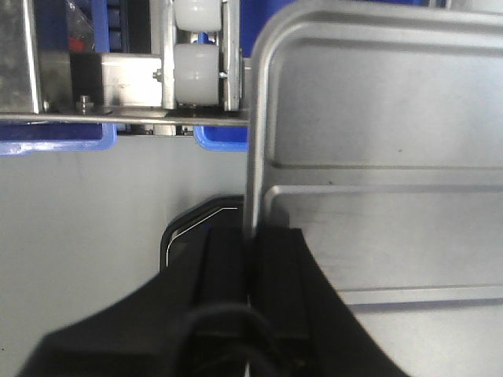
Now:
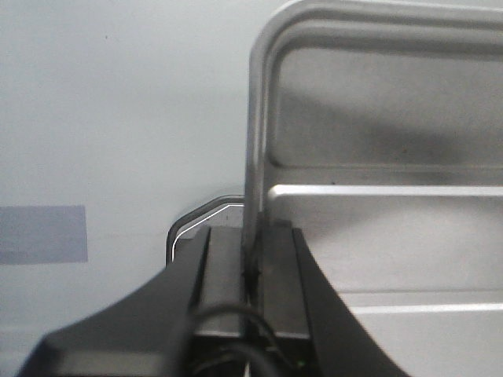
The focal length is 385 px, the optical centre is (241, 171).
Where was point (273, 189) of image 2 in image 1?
[272, 190]
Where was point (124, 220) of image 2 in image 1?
[115, 224]
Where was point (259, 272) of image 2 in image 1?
on the gripper
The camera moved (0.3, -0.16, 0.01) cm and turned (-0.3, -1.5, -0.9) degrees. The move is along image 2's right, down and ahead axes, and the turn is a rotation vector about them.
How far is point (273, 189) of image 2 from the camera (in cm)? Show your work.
In image 1: (272, 190)
Lens distortion: small
With the camera's turn undone = (272, 190) rotated by (0.3, 1.5, 0.9) degrees = (282, 189)
Parallax in x = 282 - 273 = 9 px, too small to triangulate
Estimated depth ≈ 14.1 cm
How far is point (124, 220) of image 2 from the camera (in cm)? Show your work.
In image 1: (115, 224)
Lens distortion: small
With the camera's turn undone = (115, 224) rotated by (0.3, 1.5, 0.9) degrees = (125, 220)
Parallax in x = 125 - 124 = 1 px, too small to triangulate
Estimated depth ≈ 89.9 cm
